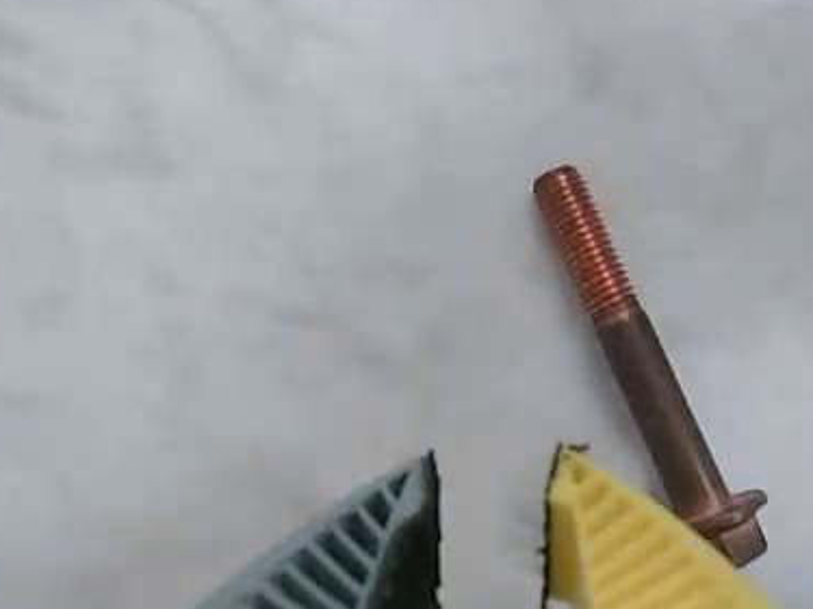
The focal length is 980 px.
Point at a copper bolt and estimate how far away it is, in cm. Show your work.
Pixel: (642, 360)
Opposite edges: (535, 182), (752, 560)
Span in pixels = √((752 - 535)² + (560 - 182)²) = 436 px
Physical span ≈ 8.3 cm
Depth = focal length × physical span / span in pixels = 980 × 8.3 / 436 = 18.7 cm
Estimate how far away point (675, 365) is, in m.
0.192
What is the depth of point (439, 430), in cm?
18.0
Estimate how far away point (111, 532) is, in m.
0.169
